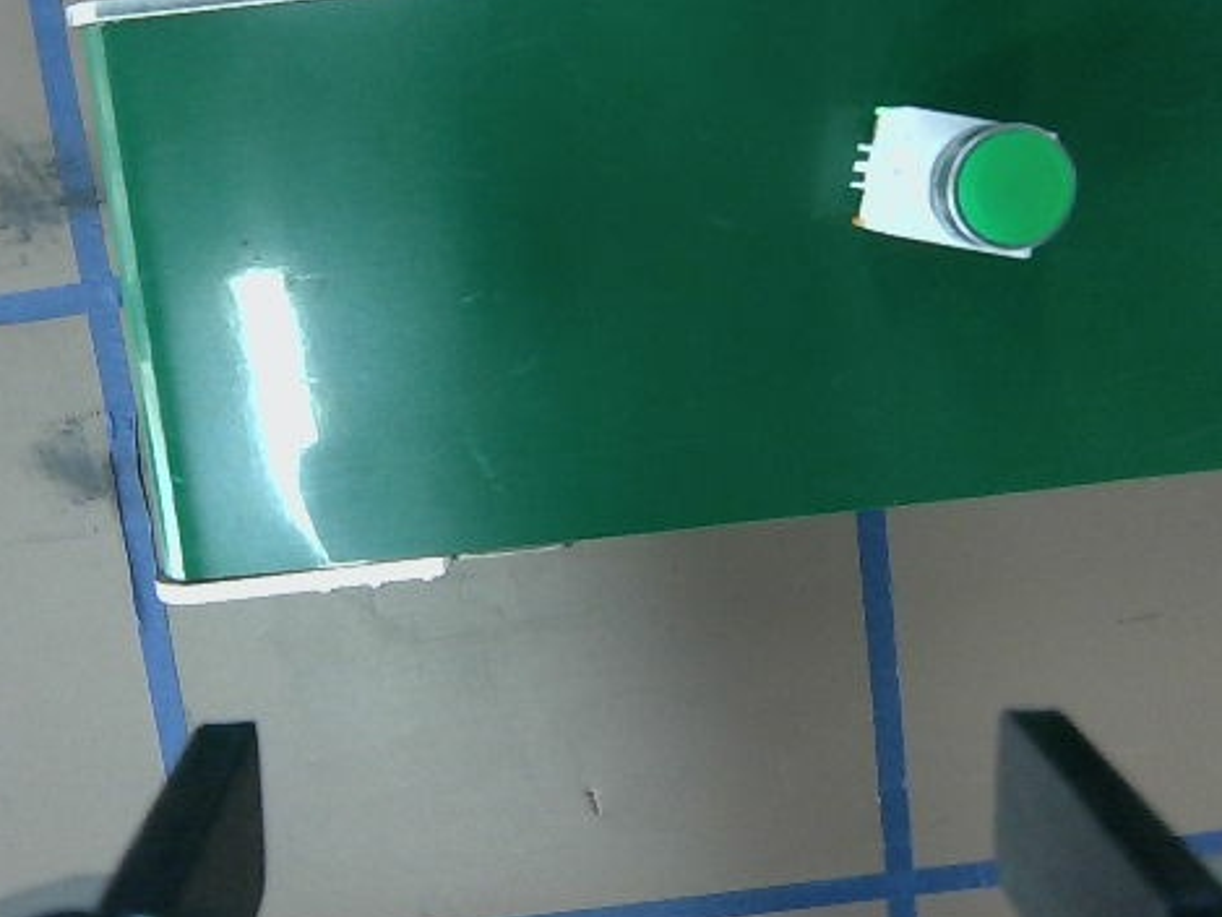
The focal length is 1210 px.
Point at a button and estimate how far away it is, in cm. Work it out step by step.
Pixel: (973, 183)
Opposite edges: (986, 243), (1042, 131)
Size in the image = sqrt((1042 - 986)^2 + (243 - 131)^2) = 125 px
Physical size: about 2.7 cm
Distance from the camera = focal length * physical size / size in the image = 1210 * 2.7 / 125 = 26.1 cm
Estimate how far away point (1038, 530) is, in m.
0.402
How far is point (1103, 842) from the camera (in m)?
0.117
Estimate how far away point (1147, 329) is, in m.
0.324
